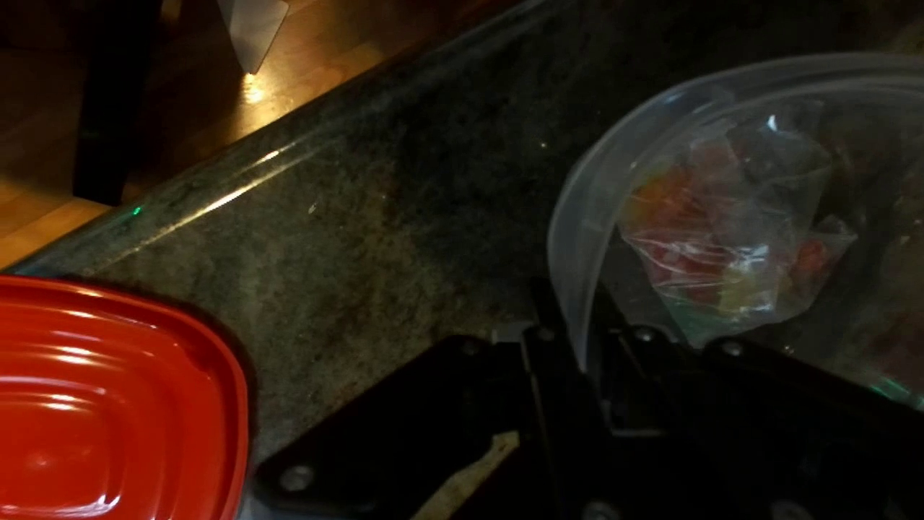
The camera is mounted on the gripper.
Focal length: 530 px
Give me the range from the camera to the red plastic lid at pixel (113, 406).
about 221 mm

